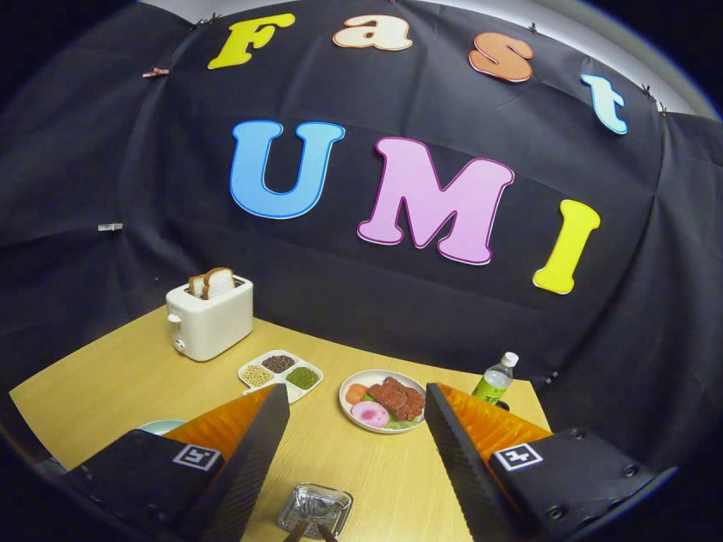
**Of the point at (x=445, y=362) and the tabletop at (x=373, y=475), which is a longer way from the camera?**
point at (x=445, y=362)

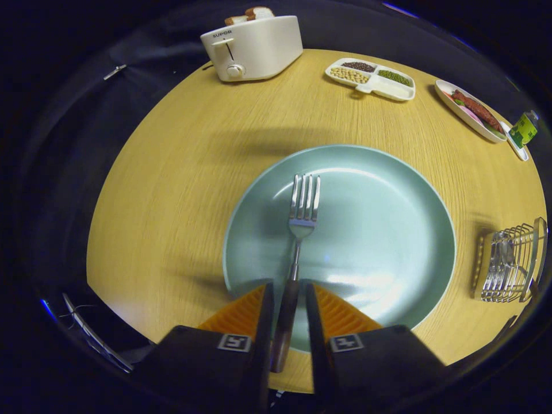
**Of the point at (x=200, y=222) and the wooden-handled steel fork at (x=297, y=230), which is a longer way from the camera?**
point at (x=200, y=222)

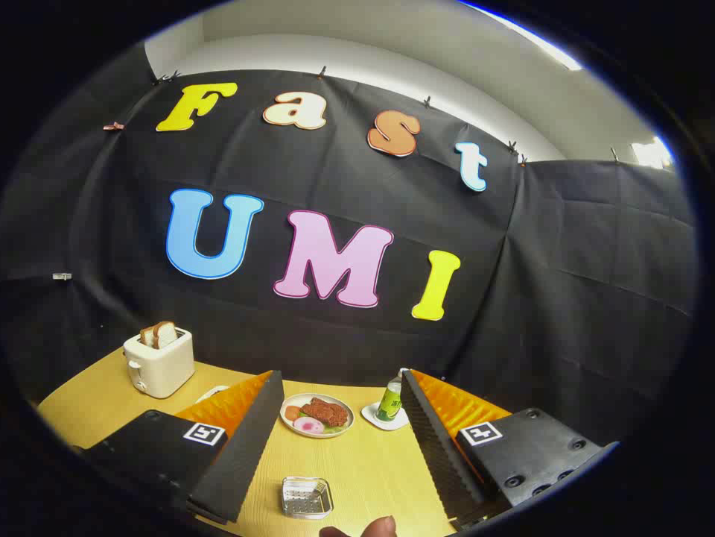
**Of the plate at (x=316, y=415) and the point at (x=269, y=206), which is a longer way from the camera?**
point at (x=269, y=206)

